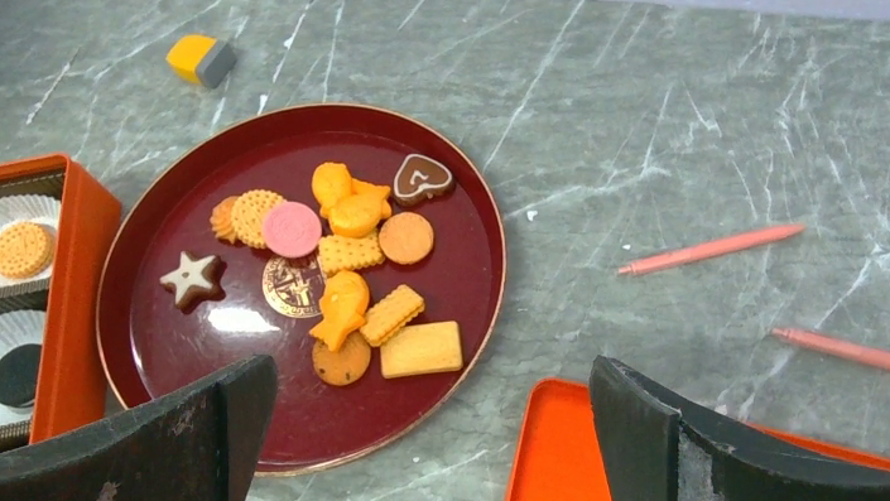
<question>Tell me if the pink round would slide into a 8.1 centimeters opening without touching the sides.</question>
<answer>Yes.</answer>
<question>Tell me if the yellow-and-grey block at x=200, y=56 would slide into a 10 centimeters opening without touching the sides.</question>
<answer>Yes.</answer>
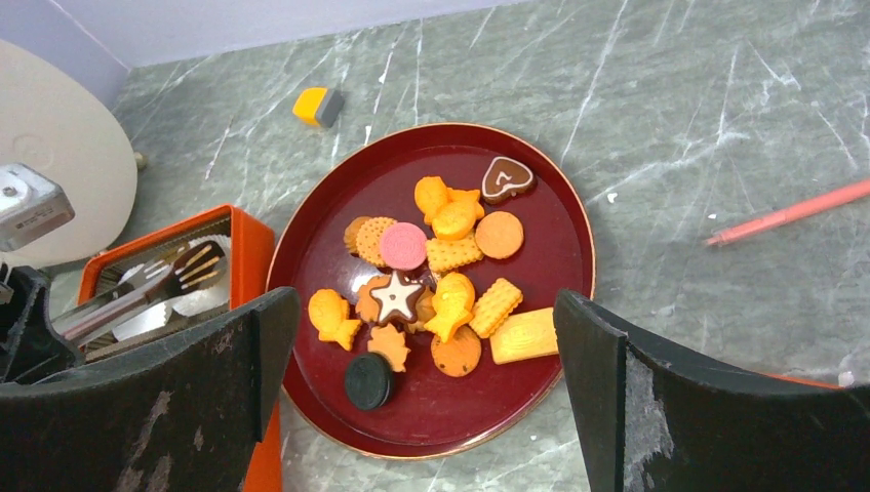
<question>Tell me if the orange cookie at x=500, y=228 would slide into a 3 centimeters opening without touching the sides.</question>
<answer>No.</answer>
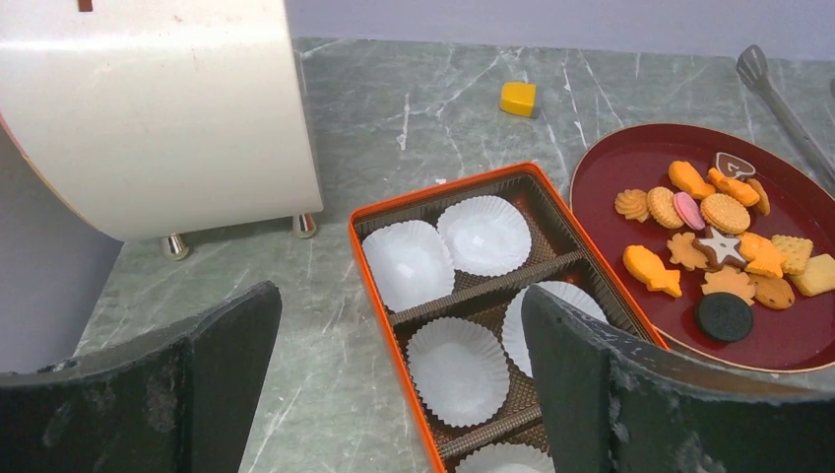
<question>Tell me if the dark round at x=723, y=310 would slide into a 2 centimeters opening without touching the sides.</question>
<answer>No.</answer>
